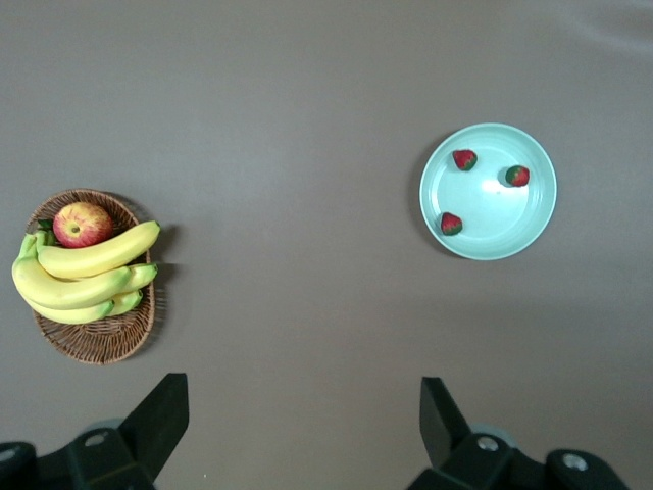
Give me the range from the camera to point (628, 164).
23.1 inches
depth of point (443, 17)
22.7 inches
Between point (632, 266) and point (176, 438), what's closest to the camera?
point (176, 438)
what depth is point (467, 360) at
24.8 inches
what depth is point (244, 137) at
23.9 inches
Under 30 inches from the camera, point (360, 175)?
yes
Checking: how far is point (244, 137) from point (628, 164)?
22.8 inches
